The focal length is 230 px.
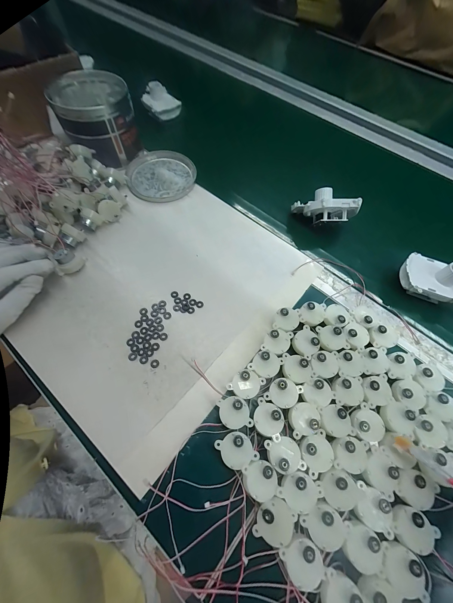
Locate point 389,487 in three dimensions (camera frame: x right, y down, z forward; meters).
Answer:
(0.161, 0.183, 0.223)

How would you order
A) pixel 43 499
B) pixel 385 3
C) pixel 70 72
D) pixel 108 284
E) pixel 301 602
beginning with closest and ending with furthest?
1. pixel 301 602
2. pixel 43 499
3. pixel 108 284
4. pixel 70 72
5. pixel 385 3

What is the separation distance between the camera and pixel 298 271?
0.357 m

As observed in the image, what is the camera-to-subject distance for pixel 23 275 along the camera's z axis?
0.926 feet

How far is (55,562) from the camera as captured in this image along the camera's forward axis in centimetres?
20.0

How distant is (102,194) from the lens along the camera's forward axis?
0.372 m

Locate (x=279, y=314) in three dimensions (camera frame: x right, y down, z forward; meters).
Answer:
(0.070, 0.018, 0.298)

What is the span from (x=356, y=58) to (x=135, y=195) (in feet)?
3.504

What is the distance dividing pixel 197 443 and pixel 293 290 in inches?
9.35

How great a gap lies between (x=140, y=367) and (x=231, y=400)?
0.121 m

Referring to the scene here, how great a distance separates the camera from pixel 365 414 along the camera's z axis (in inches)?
9.88

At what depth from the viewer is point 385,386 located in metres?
0.264

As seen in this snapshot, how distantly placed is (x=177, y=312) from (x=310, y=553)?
276 millimetres

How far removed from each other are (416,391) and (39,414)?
1.856 feet

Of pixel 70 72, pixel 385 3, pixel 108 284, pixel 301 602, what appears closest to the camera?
pixel 301 602

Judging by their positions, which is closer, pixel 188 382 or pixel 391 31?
pixel 188 382

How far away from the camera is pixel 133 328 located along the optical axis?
30.6 centimetres

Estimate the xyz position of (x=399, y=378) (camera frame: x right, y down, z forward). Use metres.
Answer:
(0.208, 0.092, 0.271)

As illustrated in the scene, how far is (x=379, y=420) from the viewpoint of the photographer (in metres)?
0.249

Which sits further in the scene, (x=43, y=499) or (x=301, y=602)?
(x=43, y=499)

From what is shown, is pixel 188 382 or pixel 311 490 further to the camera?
pixel 188 382

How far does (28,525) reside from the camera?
0.203 meters

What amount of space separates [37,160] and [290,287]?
1.396 feet
